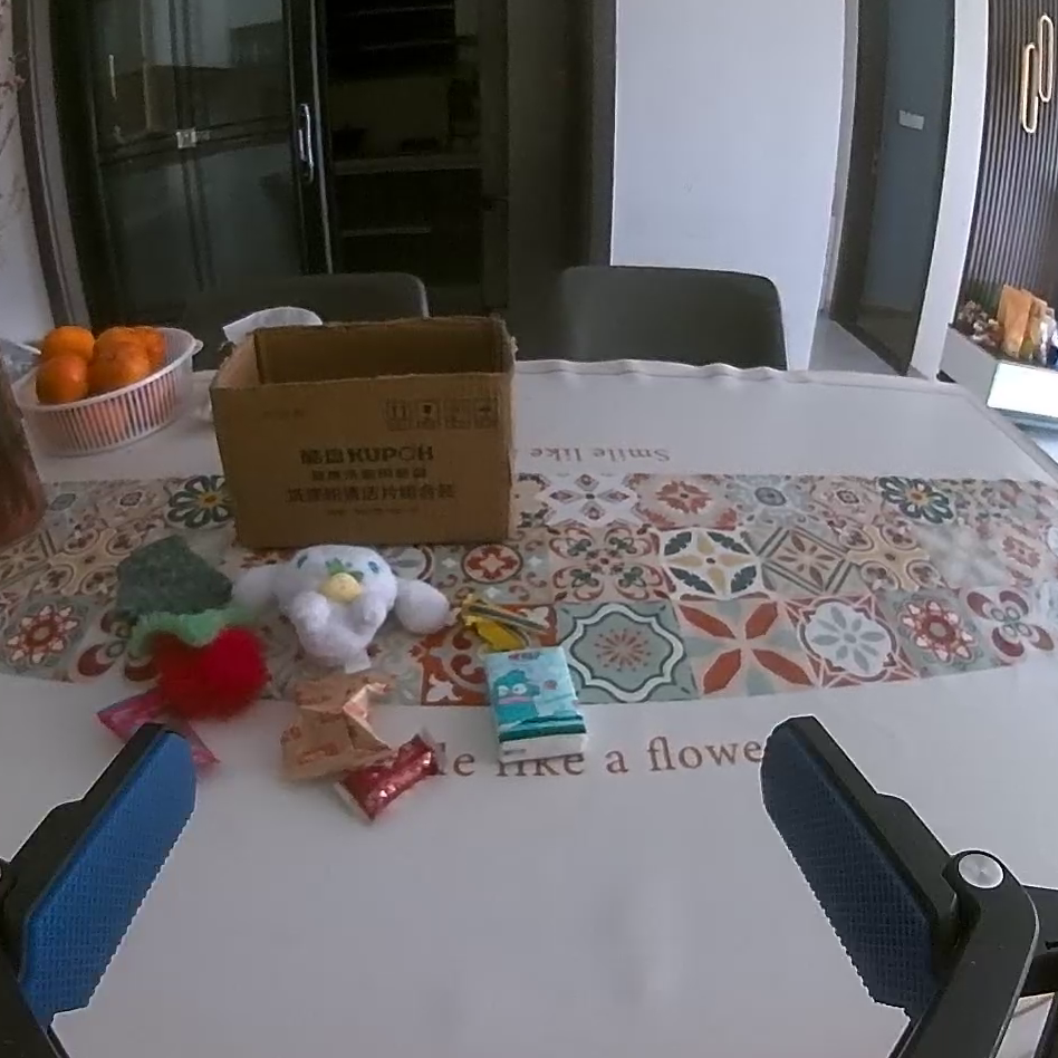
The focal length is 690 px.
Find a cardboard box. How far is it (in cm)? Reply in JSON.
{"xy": [352, 430], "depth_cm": 50.4}
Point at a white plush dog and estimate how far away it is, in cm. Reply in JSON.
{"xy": [339, 592], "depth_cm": 43.5}
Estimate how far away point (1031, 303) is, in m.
1.922
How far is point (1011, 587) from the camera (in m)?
0.503
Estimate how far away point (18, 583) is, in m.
0.537
